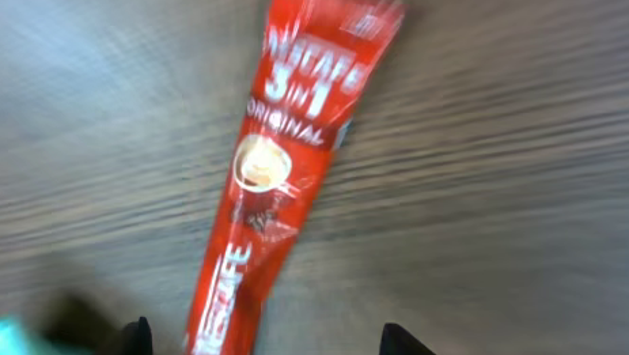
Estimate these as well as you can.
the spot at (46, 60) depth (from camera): 13.3 cm
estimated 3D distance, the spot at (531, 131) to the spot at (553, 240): 3.4 cm
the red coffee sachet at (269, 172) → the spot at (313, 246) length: 3.4 cm
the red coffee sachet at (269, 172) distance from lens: 12.5 cm
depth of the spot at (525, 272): 14.3 cm
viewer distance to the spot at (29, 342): 13.8 cm
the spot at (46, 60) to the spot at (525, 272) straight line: 16.5 cm
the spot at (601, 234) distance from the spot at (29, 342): 18.3 cm
